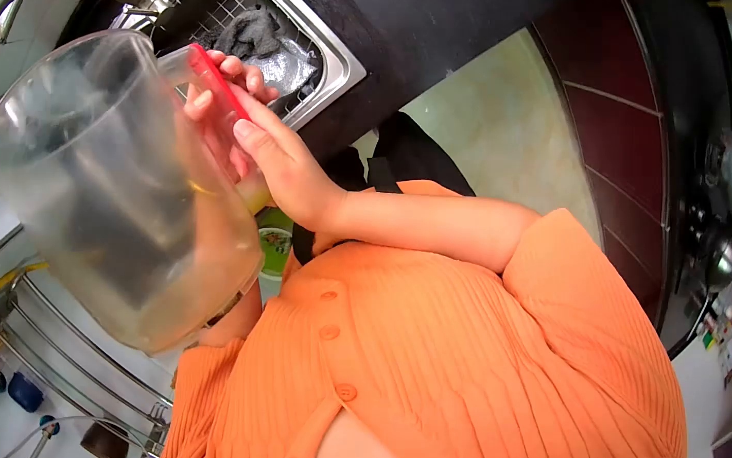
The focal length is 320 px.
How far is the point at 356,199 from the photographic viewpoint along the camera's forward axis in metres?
0.273

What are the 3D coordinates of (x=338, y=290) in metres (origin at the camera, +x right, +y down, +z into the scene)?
(-0.023, 0.053, 0.267)

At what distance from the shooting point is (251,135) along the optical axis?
232 mm

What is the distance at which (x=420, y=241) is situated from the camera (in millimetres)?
285

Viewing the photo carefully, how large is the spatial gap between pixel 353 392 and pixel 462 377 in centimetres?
6.6

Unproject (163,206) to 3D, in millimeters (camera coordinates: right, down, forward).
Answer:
(-350, -39, 468)

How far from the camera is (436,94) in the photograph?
47.32 inches

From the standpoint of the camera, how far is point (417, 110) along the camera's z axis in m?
1.243

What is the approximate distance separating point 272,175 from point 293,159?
0.067 feet

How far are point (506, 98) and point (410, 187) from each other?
1091mm

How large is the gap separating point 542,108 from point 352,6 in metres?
1.218

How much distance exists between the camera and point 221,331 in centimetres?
31.8

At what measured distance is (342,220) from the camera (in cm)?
27.0

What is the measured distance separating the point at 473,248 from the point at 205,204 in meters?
0.250

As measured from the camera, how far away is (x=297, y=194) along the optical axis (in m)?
0.244

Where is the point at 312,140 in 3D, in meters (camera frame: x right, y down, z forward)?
(-0.087, -0.149, 0.512)

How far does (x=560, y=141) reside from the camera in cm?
132.4
